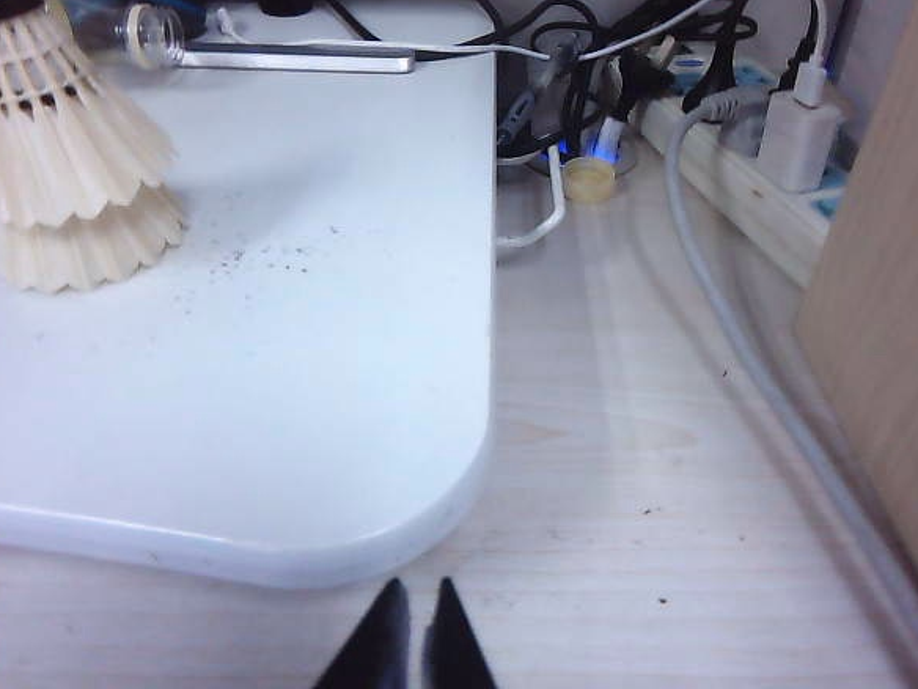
### So is the wooden board at (909, 329) left of the fingers, or right of them? Answer in JSON.
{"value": "right"}

### Tool tip moves 30 cm along its heading. Still short of the wooden board at (909, 329) afterwards? Answer in JSON.
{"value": false}

